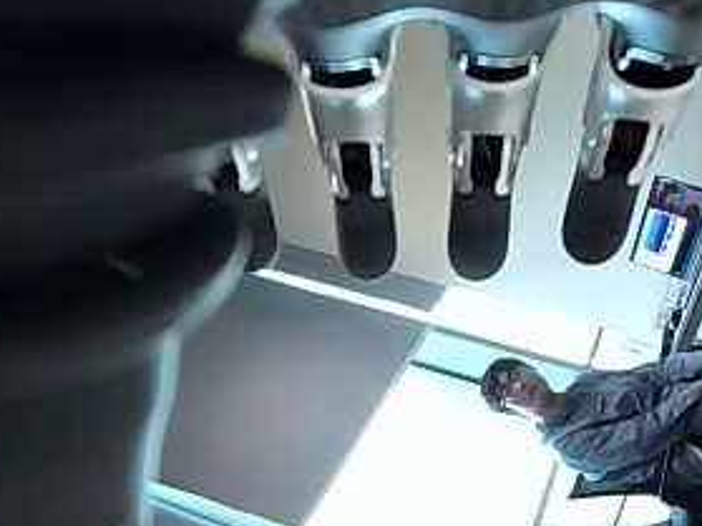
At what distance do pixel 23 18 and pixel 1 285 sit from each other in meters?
0.018

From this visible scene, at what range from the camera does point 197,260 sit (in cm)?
7.1

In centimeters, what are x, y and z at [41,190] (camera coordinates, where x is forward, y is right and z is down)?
(6.1, -2.1, -0.4)

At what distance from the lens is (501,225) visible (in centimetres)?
19.6

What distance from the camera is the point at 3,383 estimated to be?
0.063 m

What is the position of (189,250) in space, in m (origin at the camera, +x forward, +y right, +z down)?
(0.071, -0.013, -0.001)

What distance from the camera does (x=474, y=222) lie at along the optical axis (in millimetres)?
195

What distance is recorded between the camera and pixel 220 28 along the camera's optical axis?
65mm

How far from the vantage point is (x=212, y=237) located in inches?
2.85

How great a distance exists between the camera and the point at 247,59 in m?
0.069

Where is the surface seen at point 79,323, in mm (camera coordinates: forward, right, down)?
(64, -21, 5)

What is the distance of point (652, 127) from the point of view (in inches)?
5.64

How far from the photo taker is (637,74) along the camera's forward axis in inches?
5.17
